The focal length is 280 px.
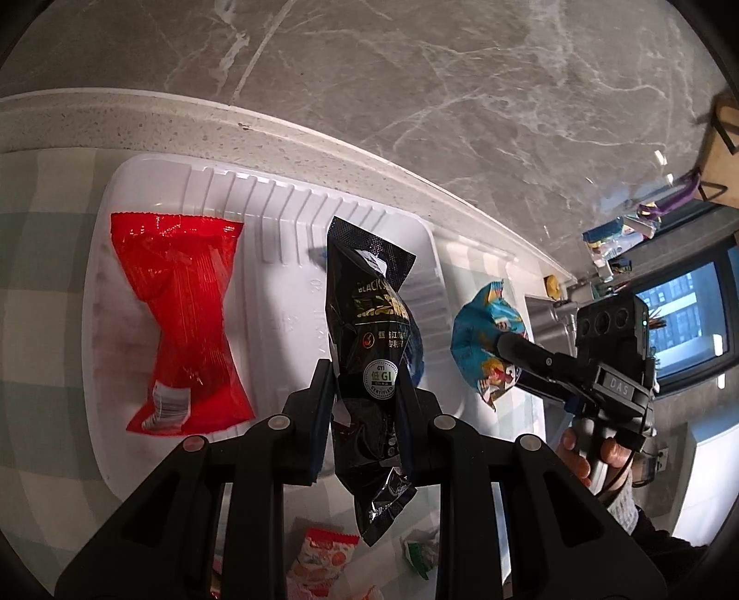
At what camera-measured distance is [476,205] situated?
31.4cm

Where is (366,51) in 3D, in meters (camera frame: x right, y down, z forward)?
(0.003, -0.140, 0.118)

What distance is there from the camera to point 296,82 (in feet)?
0.441

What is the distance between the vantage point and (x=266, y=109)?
0.150 m

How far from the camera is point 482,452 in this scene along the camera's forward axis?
0.064 m

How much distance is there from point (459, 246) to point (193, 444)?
371 millimetres

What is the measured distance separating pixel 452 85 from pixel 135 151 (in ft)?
0.695

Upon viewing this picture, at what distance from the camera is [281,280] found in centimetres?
19.7

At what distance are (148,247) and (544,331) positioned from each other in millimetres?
1207

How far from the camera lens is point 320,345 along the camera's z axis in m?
0.201

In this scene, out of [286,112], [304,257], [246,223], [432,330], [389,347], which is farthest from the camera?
[432,330]

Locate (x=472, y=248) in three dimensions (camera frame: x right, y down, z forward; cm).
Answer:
(16.3, -7.0, 38.9)

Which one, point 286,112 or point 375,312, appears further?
point 286,112

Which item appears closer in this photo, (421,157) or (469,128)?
(469,128)

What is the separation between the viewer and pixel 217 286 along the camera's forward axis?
0.419 ft

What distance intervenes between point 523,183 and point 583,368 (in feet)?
0.739

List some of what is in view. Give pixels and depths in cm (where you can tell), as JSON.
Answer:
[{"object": "red snack bag", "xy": [185, 323], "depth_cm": 10.4}, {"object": "black snack bag", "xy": [370, 323], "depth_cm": 10.8}, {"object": "blue packet", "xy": [416, 356]}, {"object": "grey marble wall", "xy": [416, 93], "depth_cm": 15.3}, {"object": "white tray", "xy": [139, 185], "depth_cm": 12.4}, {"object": "chips bag", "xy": [481, 333], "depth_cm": 17.7}]

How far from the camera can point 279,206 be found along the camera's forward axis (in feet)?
0.649
